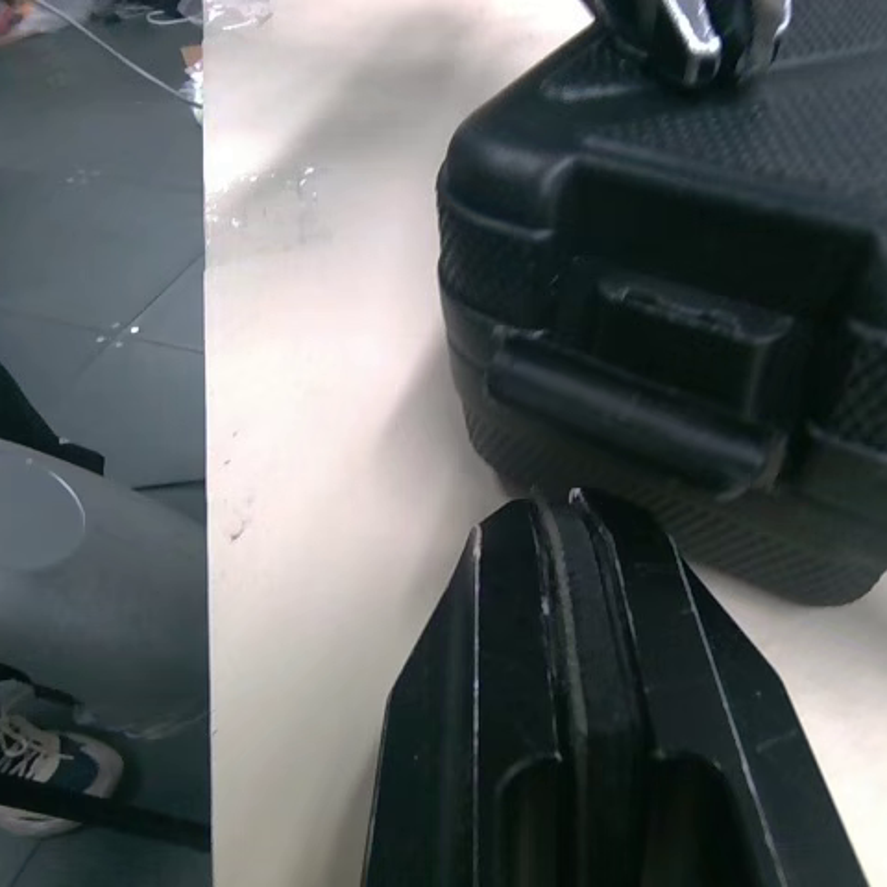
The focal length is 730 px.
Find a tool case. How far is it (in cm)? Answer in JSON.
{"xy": [791, 309], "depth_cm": 7.1}
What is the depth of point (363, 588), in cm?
11.6
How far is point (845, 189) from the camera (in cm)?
6.9
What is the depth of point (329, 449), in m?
0.137
